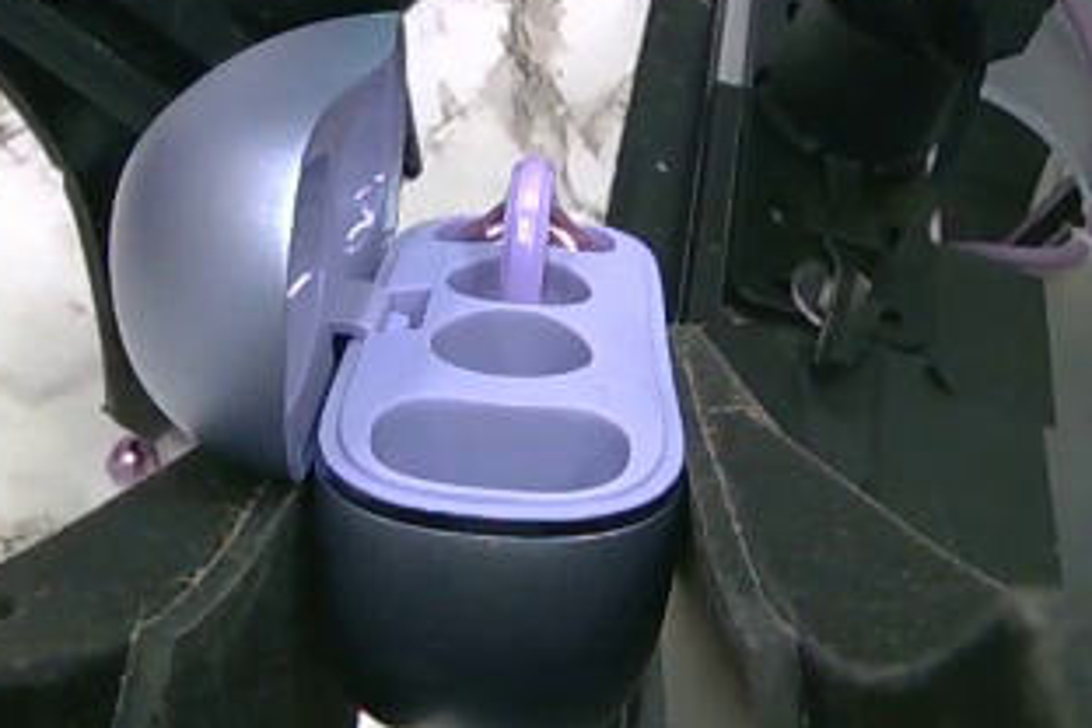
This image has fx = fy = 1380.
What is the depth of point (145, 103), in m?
0.259
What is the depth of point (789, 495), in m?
0.096
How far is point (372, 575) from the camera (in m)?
0.094
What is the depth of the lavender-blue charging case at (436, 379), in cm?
10.3
